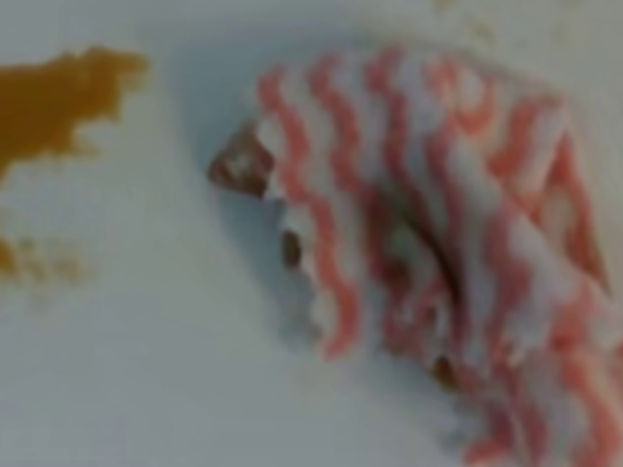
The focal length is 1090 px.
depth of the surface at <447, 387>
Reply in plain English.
About 25.4 cm from the camera.
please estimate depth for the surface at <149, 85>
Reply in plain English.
It's roughly 27.3 cm from the lens.
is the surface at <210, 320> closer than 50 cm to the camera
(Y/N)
Y
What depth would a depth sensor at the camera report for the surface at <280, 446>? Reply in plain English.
About 24.2 cm from the camera.
